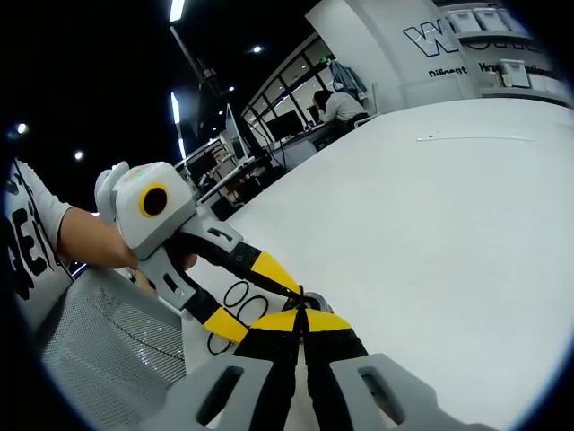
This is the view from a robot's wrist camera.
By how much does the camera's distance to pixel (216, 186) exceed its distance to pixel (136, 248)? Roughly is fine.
About 0.57 m.
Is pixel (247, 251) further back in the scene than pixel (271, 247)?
No.
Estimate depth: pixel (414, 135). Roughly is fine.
About 0.38 m.
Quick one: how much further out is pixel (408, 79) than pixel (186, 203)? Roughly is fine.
About 1.19 m.
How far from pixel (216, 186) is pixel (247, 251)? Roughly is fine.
About 0.61 m.
